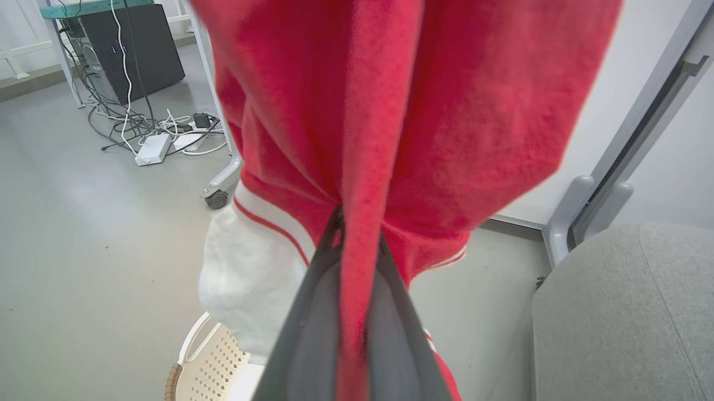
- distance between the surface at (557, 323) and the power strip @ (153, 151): 138.4 centimeters
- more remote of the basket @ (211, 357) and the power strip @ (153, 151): the power strip
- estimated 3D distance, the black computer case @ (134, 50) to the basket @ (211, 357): 186.3 centimeters
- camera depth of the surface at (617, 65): 45.2 centimeters
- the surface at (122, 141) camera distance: 120.4 centimeters
